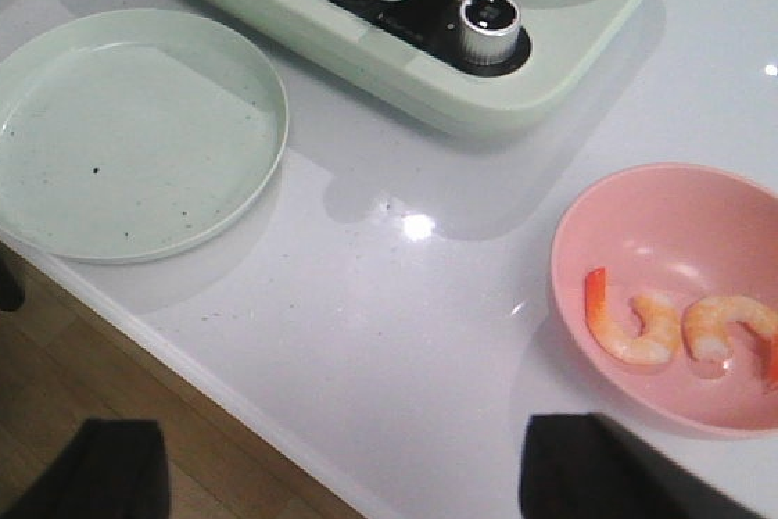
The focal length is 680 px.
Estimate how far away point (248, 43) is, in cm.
41.8
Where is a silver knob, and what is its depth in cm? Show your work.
Position in the image: (490, 14)
Endpoints: (461, 29), (519, 29)
Size in pixels = 519 - 461 = 58 px
Actual size ~ 2.9 cm
Depth = focal length * actual size / size in pixels = 680 * 2.9 / 58 = 34.0 cm
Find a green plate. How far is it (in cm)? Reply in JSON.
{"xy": [126, 135], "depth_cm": 40.7}
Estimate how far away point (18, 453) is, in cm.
111.7
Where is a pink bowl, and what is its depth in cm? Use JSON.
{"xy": [687, 232], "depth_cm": 34.7}
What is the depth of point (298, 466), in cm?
32.2
